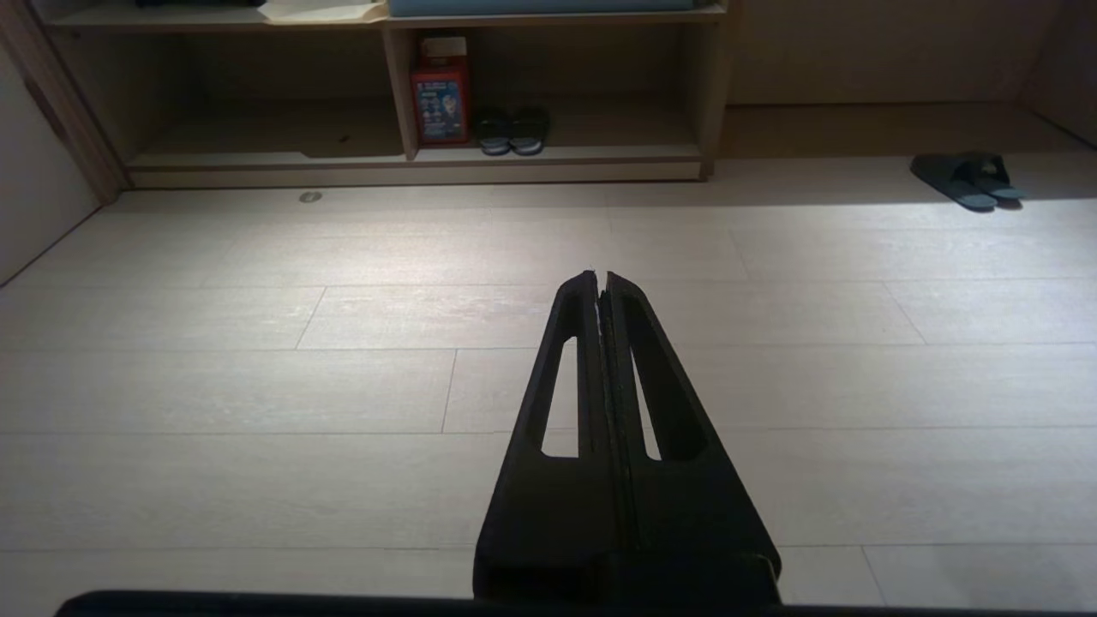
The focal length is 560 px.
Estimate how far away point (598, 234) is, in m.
1.363
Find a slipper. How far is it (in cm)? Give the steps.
Location: (943, 170)
Endpoints: (921, 155), (996, 202)
Apparent size = sqrt((996 - 921)^2 + (202 - 155)^2) = 89 px
Actual size: about 23.1 cm
Depth = focal length * actual size / apparent size = 560 * 23.1 / 89 = 145.3 cm
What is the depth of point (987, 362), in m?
1.025
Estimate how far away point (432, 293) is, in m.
1.199
